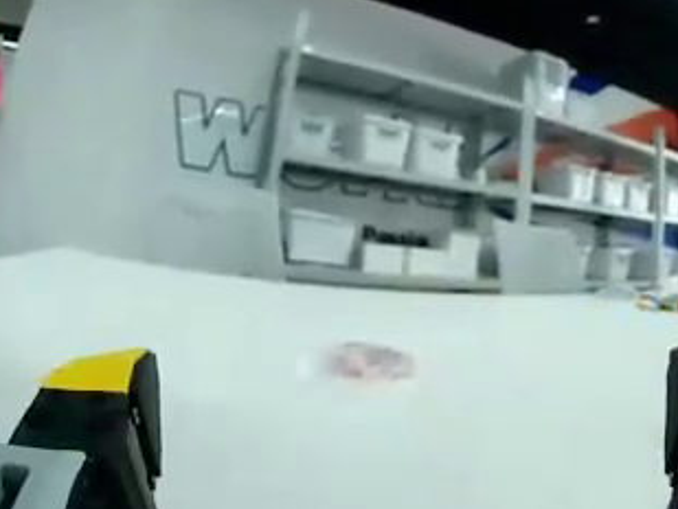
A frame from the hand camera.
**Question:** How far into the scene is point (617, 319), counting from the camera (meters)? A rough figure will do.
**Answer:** Point (617, 319) appears at a camera distance of 0.92 meters.

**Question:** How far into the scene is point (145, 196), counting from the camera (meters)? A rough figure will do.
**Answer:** Point (145, 196) appears at a camera distance of 2.59 meters.

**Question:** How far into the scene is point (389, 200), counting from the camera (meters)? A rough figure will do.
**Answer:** Point (389, 200) appears at a camera distance of 3.11 meters.

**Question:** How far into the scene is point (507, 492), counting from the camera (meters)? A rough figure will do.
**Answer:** Point (507, 492) appears at a camera distance of 0.23 meters.

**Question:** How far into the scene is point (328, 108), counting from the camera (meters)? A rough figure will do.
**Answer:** Point (328, 108) appears at a camera distance of 2.90 meters.

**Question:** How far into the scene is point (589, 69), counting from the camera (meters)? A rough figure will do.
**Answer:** Point (589, 69) appears at a camera distance of 3.52 meters.

